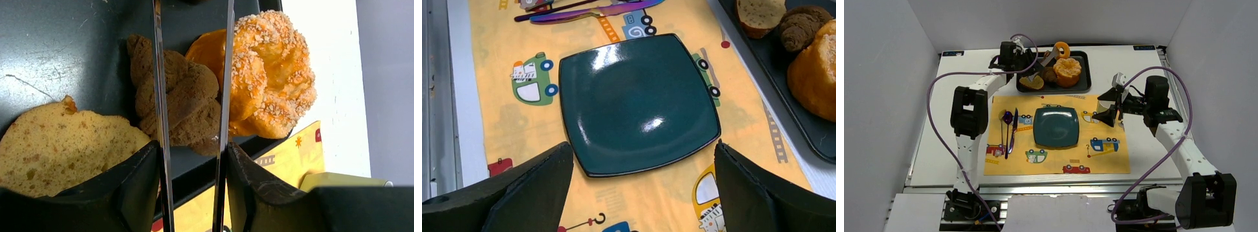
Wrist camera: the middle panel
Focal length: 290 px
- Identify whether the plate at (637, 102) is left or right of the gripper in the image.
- Left.
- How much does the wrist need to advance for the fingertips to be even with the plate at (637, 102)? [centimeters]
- 16.5 cm.
